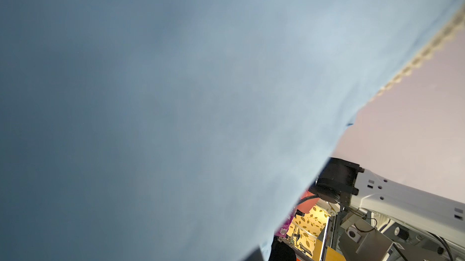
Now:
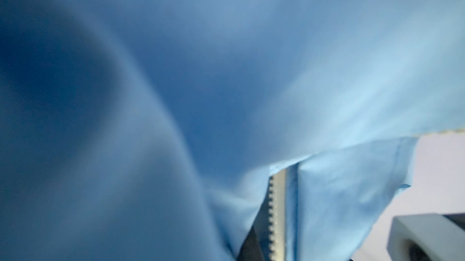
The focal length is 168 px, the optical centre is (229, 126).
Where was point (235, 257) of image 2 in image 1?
moved
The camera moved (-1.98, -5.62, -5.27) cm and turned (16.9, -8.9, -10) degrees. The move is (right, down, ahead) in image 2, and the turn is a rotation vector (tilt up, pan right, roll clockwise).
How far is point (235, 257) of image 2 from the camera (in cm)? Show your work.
Match in image 1: it moved, so can't triangulate
Depth ≈ 6.7 cm
